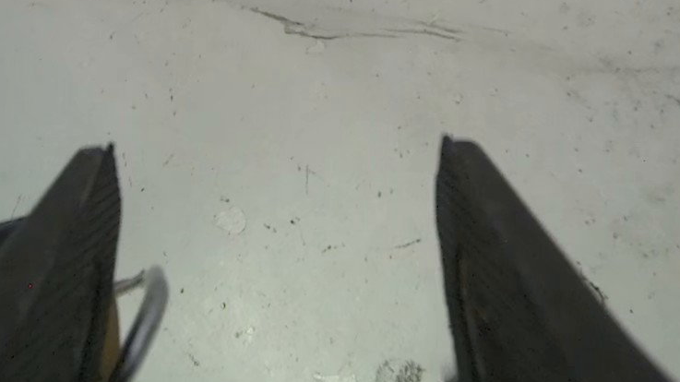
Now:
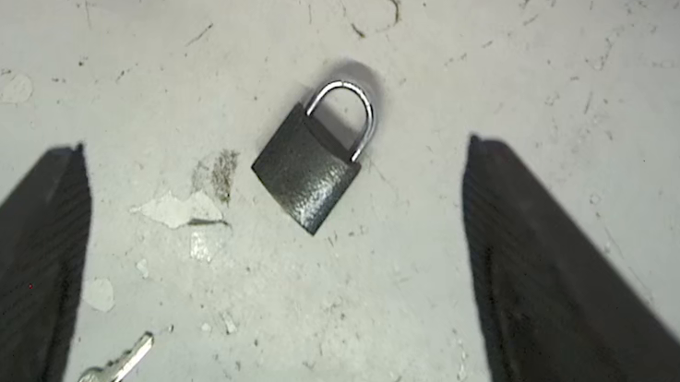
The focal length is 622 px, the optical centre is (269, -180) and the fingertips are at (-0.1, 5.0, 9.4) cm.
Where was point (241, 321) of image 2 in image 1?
out of view
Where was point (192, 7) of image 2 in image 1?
[404, 216]
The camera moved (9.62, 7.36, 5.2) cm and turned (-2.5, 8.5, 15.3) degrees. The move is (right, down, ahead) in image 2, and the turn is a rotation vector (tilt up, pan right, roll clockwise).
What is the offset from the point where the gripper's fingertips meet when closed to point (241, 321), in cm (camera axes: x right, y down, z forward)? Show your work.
Match in image 1: out of view, so can't triangulate
Depth by eye: about 23.5 cm
Right of the camera: about -1.0 cm
Down from the camera: about 17.8 cm
From the fingertips = (right, down, depth) - fingertips = (-1.0, 17.8, 23.5) - (-0.1, 5.0, 9.4) = (-0.9, 12.8, 14.1) cm
Between the fingers? no
